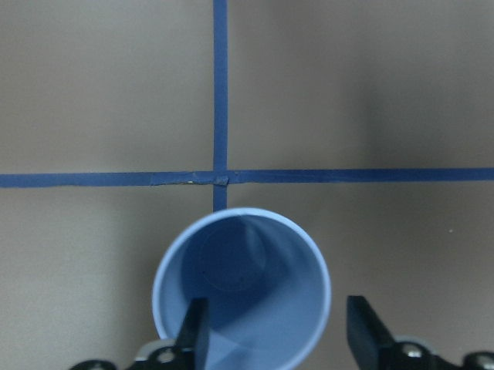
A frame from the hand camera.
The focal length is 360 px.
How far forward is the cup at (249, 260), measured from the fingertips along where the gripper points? 0.130 m
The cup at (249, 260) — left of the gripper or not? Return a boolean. True
